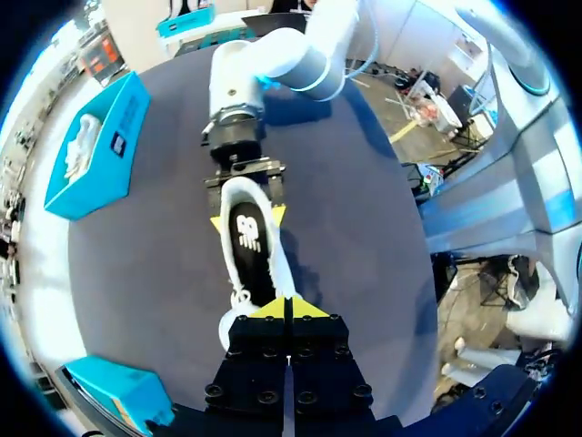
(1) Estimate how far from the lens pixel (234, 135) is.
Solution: Roughly 0.227 metres from the viewpoint.
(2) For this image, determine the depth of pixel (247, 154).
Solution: About 0.254 metres from the camera.
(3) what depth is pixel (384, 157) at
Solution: Estimated at 0.388 metres.
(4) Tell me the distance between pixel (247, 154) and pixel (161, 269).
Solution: roughly 0.266 metres
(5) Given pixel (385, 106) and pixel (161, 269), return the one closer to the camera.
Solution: The closer one is pixel (161, 269).
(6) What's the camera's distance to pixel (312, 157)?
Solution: 0.373 metres.
